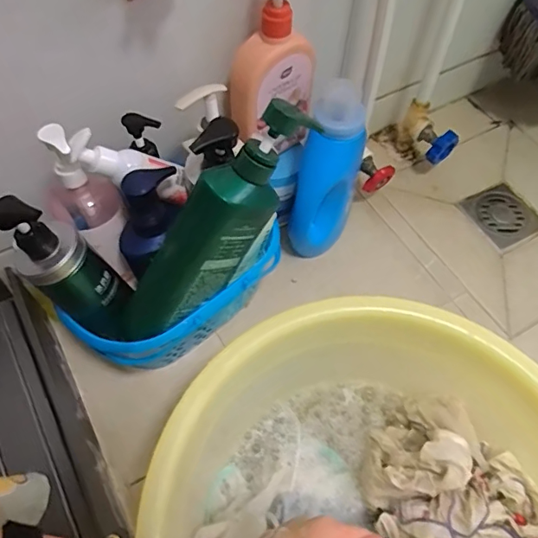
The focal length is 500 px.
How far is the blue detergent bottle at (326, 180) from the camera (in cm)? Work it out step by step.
Edge pixels: (350, 80), (307, 257)
Physical size: about 22.8 cm
Size in the image = sqrt((350 - 307)^2 + (257 - 80)^2) = 182 px
Depth = focal length * physical size / size in the image = 500 * 22.8 / 182 = 62.6 cm
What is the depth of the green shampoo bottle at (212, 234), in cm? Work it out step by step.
Edge pixels: (286, 100), (148, 338)
Physical size: about 25.9 cm
Size in the image = sqrt((286 - 148)^2 + (338 - 100)^2) = 275 px
Depth = focal length * physical size / size in the image = 500 * 25.9 / 275 = 47.1 cm
